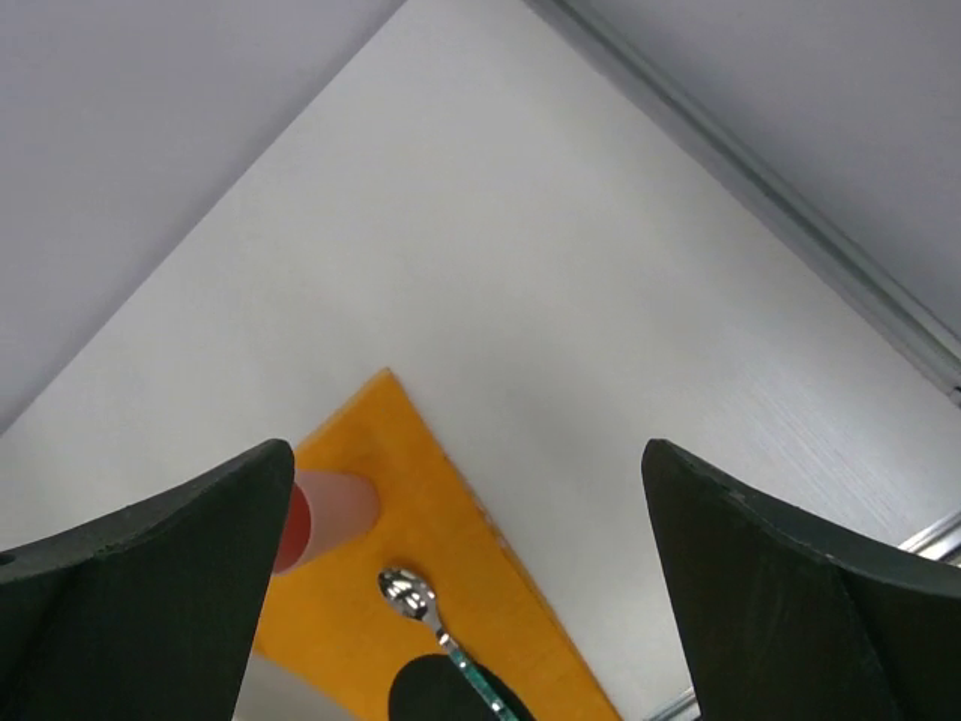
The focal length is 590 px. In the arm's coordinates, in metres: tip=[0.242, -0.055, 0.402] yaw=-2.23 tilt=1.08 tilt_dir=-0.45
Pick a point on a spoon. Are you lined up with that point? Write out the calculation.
Spoon: pixel (409, 594)
Spot straight below the gripper: (632, 462)
Offset right in the image ≈ -0.205 m
Offset up in the image ≈ -0.121 m
Image right, in the arm's axes = (cos(yaw), sin(yaw)) = (cos(-2.23), sin(-2.23)) = (-0.612, -0.790)
Image up, in the arm's axes = (-sin(yaw), cos(yaw)) = (0.790, -0.612)
Move = offset right × image right + offset up × image up = -0.205 × (-0.612, -0.790) + (-0.121) × (0.790, -0.612) = (0.030, 0.236) m
Target = tip + move = (0.242, -0.055) + (0.030, 0.236) = (0.272, 0.181) m
Length of the move = √(0.030² + 0.236²) = 0.238 m
Lined up (within 0.02 m)? 0.238 ≥ 0.02, so no
